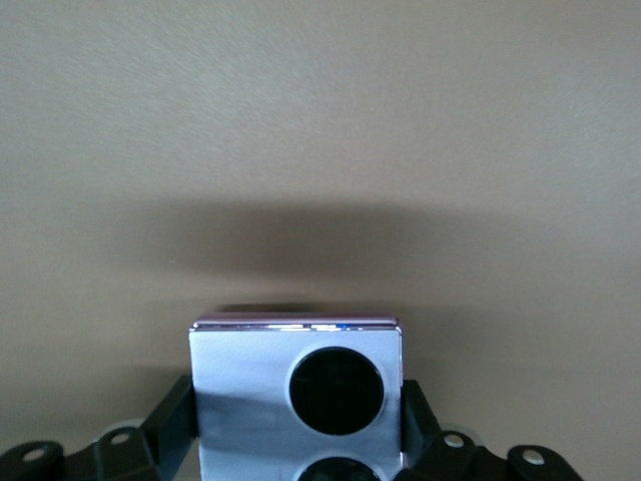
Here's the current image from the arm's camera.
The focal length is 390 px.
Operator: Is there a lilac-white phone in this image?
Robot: yep
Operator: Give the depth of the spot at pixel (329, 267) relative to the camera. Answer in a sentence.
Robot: Judging by eye, the spot at pixel (329, 267) is 16.2 cm from the camera.
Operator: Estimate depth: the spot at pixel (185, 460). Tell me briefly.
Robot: The depth of the spot at pixel (185, 460) is 16.8 cm.
